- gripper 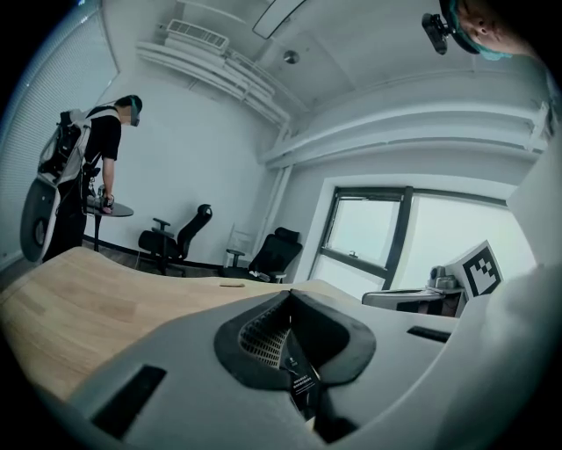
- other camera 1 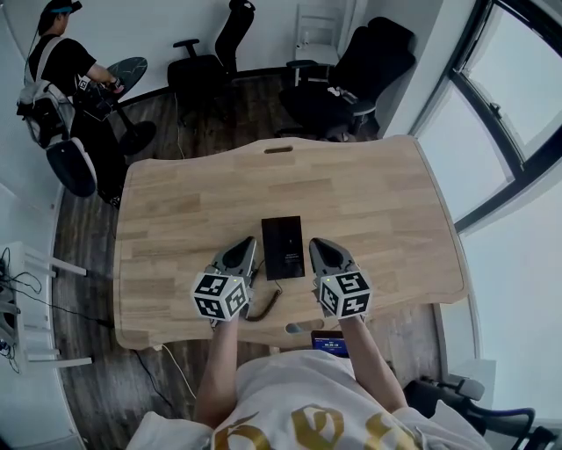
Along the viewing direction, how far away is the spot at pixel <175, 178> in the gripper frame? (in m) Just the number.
1.49

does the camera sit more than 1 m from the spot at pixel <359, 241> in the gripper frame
yes

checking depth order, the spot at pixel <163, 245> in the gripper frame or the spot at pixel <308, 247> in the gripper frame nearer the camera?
spot at pixel <163, 245> in the gripper frame

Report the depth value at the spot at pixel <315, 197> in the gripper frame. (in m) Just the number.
1.70

